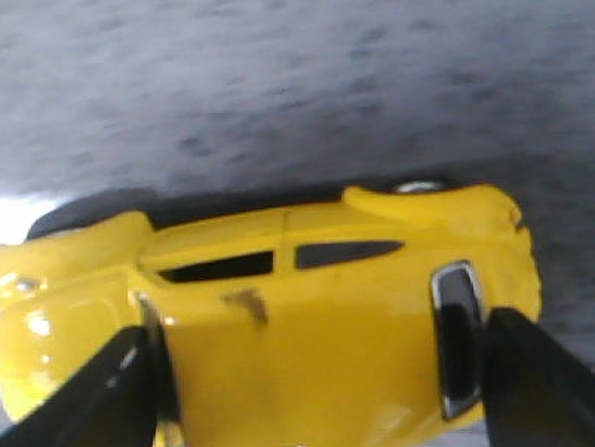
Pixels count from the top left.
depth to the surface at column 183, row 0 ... 14cm
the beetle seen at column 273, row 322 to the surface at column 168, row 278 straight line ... 2cm
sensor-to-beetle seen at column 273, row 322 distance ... 11cm
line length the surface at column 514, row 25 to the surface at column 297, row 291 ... 7cm
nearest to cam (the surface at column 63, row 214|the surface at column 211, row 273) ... the surface at column 211, row 273
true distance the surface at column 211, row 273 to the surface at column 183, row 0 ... 5cm
